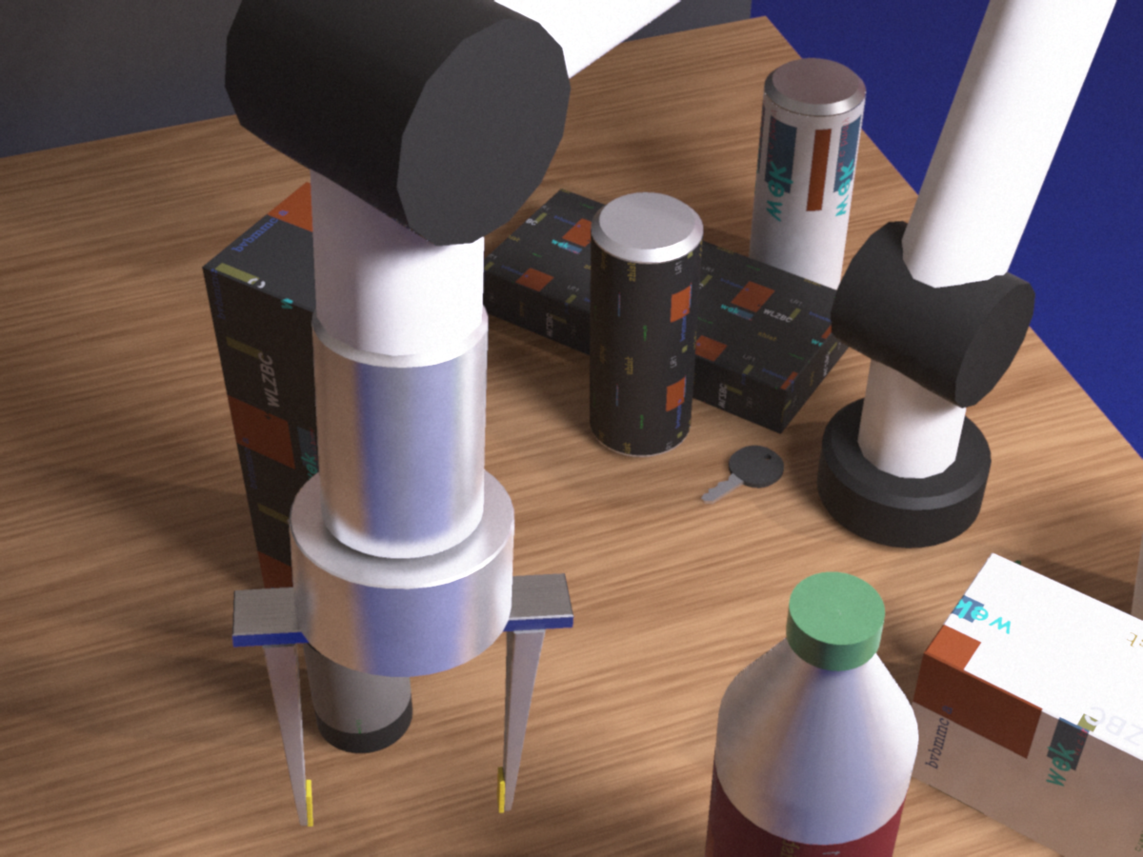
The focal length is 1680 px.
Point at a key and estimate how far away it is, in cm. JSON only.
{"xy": [749, 471], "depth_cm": 85.3}
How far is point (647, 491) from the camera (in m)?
0.85
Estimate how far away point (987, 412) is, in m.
0.89
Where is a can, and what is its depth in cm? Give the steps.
Pixel: (643, 322)
Endpoints: (589, 324), (696, 325)
Span in the image = √((696 − 589)² + (325 − 324)²) = 107 px
True span ≈ 5.2 cm
Depth = focal length × true span / span in the image = 1680 × 5.2 / 107 = 81.6 cm
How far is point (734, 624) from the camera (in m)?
0.79
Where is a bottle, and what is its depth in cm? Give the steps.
Pixel: (814, 736)
Endpoints: (719, 709), (916, 728)
Span in the image = √((916 − 719)² + (728 − 709)²) = 198 px
True span ≈ 6.6 cm
Depth = focal length × true span / span in the image = 1680 × 6.6 / 198 = 56.0 cm
